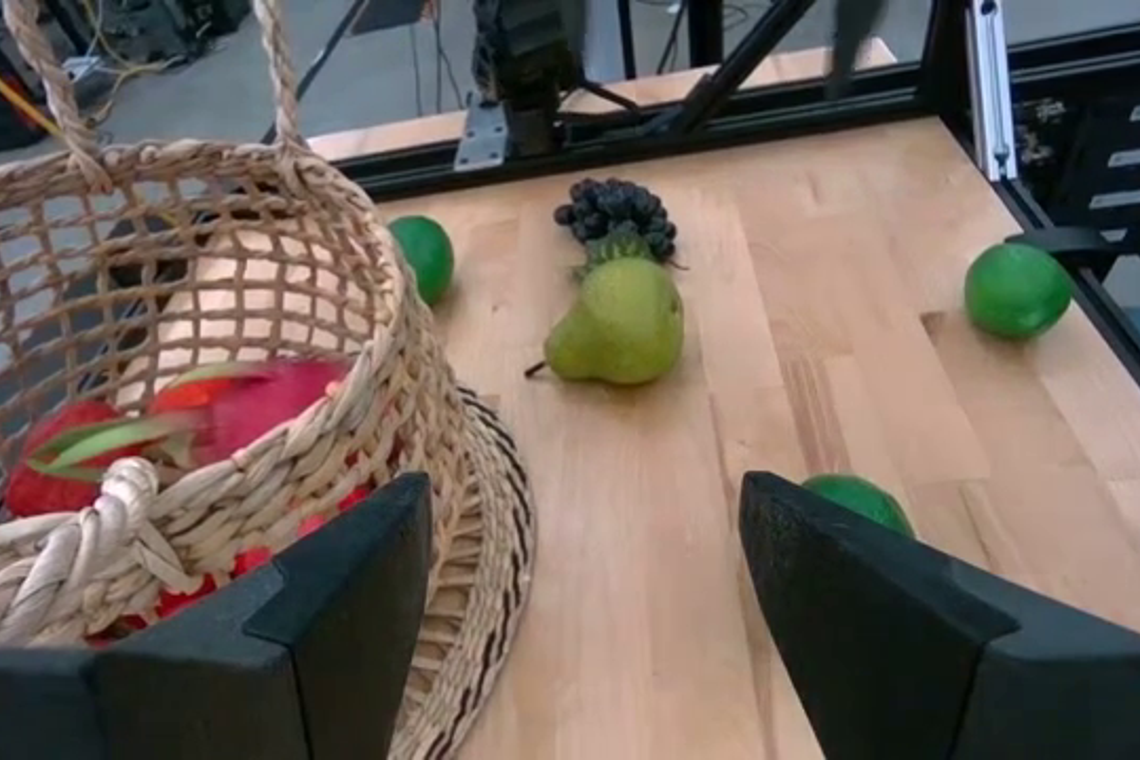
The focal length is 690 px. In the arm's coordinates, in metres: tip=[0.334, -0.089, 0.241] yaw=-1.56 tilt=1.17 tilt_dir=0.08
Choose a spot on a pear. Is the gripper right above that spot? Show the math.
Pear: pixel (621, 328)
Spot straight below the gripper: below the image
Gap right in the image ≈ 0.019 m
Gap up in the image ≈ 0.261 m
Image right, in the arm's axes = (cos(yaw), sin(yaw)) = (cos(-1.56), sin(-1.56)) = (0.011, -1.000)
Image up, in the arm's axes = (-sin(yaw), cos(yaw)) = (1.000, 0.011)
Move = gap right × image right + gap up × image up = 0.019 × (0.011, -1.000) + 0.261 × (1.000, 0.011) = (0.261, -0.016) m
Goal = tip + move = (0.334, -0.089) + (0.261, -0.016) = (0.595, -0.105) m
Length of the move = √(0.261² + (-0.016)²) = 0.261 m
Lined up (within 0.02 m)? 0.261 ≥ 0.02, so no
